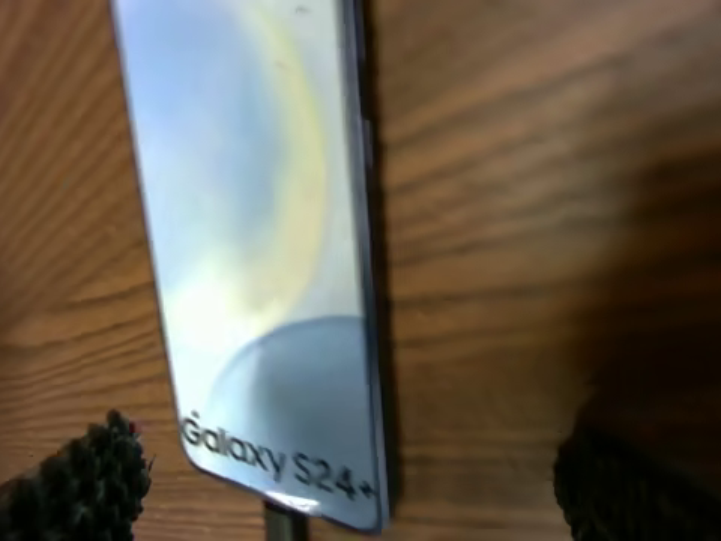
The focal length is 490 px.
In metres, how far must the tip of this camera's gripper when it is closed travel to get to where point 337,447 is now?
0.027

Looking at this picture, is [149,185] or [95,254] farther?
[95,254]

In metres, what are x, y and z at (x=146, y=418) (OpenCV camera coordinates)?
(-0.077, 0.053, 0.176)

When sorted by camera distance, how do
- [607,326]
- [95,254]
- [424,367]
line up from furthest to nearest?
1. [95,254]
2. [424,367]
3. [607,326]

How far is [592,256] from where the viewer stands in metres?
0.089

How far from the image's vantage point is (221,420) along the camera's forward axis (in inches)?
5.53

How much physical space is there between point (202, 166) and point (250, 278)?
3.1 centimetres

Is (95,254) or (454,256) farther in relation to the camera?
(95,254)

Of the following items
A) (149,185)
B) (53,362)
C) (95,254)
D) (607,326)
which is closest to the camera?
(607,326)

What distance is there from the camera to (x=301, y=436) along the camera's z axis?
125 millimetres

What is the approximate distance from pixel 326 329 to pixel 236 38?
6.9 cm

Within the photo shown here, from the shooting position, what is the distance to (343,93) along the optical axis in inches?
3.85

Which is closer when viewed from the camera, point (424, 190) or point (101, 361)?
point (424, 190)

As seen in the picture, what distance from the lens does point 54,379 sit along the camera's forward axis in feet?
0.676

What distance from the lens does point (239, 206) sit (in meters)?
0.119

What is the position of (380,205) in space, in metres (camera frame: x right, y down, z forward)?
(0.005, -0.015, 0.109)

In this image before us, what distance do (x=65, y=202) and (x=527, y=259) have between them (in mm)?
162

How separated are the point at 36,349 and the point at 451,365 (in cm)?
18.8

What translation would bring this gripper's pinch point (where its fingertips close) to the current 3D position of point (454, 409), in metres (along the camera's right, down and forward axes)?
(0.020, -0.003, 0.015)

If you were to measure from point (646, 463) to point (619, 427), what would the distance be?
0.80 inches

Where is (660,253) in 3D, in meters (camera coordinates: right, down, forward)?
(0.052, -0.003, 0.083)

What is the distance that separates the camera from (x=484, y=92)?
0.093 meters

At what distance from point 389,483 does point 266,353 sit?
0.145ft

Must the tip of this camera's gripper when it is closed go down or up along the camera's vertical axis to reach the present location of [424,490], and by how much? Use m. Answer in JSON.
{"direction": "down", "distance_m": 0.019}

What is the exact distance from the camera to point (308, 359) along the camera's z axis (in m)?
0.118

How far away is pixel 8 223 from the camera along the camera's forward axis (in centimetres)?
20.0

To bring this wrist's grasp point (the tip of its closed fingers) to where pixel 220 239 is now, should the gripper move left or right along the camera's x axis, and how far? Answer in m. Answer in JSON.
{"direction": "left", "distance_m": 0.037}
